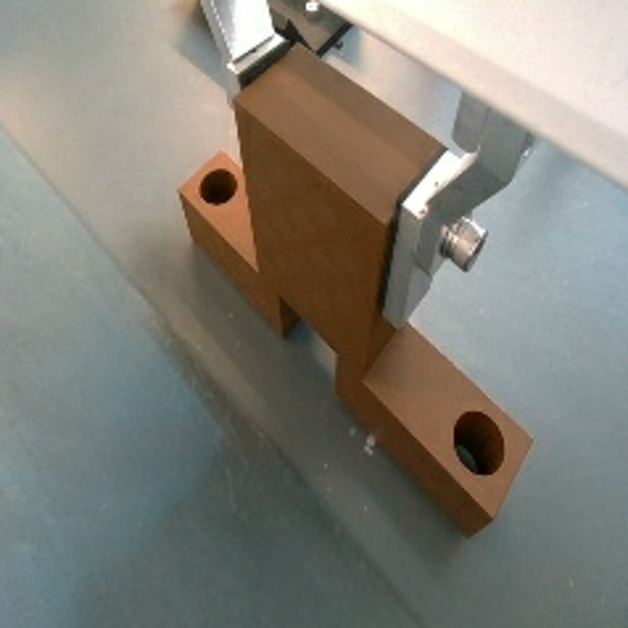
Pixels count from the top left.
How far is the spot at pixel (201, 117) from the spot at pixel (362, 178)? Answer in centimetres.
19.5
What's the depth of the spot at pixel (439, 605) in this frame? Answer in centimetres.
16.4
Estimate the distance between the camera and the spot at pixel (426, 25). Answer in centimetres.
7.4
